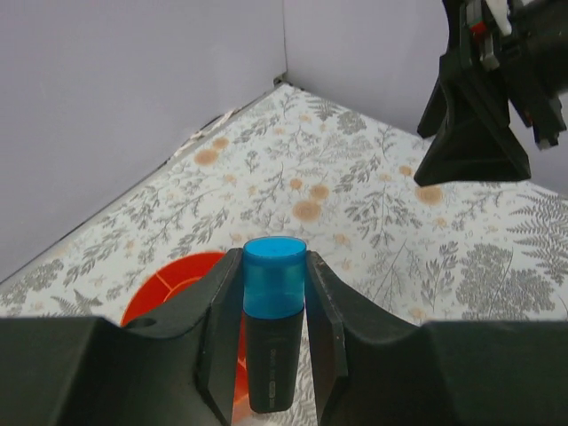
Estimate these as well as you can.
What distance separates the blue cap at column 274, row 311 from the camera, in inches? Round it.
It's roughly 6 inches from the lens.

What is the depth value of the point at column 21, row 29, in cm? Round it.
It's about 37 centimetres away.

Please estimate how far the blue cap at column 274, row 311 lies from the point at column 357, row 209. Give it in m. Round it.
Roughly 0.38 metres in a straight line.

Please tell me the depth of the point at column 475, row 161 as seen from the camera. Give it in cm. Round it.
The point at column 475, row 161 sits about 24 centimetres away.

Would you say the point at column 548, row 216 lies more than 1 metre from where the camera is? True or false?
False

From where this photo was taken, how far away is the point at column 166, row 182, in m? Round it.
I'd say 0.55 metres.

